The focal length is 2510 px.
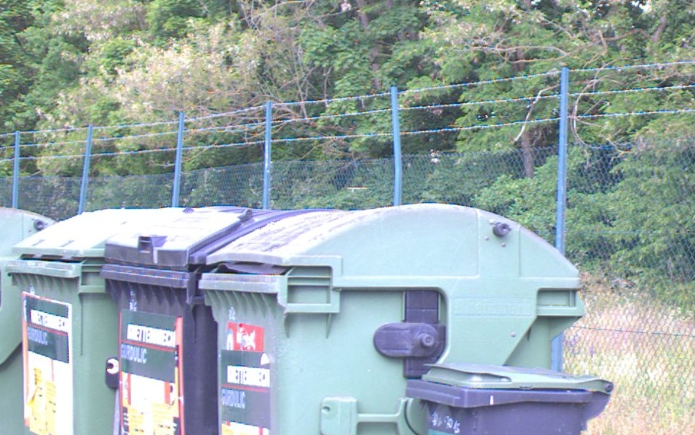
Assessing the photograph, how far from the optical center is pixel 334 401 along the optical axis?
315 inches

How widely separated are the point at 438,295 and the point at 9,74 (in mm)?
64588

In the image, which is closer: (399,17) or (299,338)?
(299,338)

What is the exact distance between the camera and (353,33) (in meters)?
49.5

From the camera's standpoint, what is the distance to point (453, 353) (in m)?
8.04

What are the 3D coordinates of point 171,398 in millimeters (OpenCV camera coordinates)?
(-677, 690, 9712)

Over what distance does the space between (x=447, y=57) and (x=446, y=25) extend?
8.21 ft

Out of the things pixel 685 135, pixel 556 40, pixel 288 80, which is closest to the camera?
pixel 685 135

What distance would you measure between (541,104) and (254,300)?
3775cm

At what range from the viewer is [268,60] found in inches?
2062

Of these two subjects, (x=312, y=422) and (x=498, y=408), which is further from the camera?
(x=312, y=422)

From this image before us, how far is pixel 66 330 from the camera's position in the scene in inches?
423

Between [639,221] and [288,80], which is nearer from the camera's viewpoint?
[639,221]

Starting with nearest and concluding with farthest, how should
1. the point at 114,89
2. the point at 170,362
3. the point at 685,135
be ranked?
the point at 170,362 → the point at 685,135 → the point at 114,89

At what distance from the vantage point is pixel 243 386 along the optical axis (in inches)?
350

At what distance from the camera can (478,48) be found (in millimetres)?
47030

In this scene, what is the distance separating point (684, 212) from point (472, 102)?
12603 mm

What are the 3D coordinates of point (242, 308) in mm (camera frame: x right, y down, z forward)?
(-369, 318, 8839)

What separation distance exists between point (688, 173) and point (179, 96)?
1464cm

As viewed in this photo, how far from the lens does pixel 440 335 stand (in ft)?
26.5

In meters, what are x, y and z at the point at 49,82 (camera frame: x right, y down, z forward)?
(-8.84, -3.98, 74.97)

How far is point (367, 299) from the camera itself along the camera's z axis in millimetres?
7988

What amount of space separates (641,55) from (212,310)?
126ft
